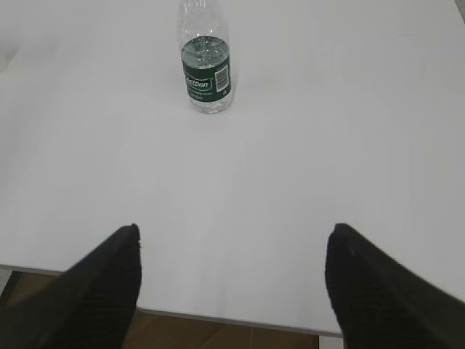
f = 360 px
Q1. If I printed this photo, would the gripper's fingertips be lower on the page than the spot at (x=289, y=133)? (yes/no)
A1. Yes.

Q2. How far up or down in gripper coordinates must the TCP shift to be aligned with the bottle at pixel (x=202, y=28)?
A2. Move 4.4 centimeters up.

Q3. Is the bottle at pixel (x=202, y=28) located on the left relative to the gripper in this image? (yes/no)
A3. yes

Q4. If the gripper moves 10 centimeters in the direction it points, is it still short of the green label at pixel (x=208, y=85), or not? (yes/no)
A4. yes

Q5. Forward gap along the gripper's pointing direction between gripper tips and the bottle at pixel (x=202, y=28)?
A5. Around 30.8 centimeters forward.

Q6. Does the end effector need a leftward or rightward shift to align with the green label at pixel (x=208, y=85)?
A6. Left.

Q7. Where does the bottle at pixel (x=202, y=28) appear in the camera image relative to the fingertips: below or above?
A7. In the camera image, the bottle at pixel (x=202, y=28) is above the fingertips.

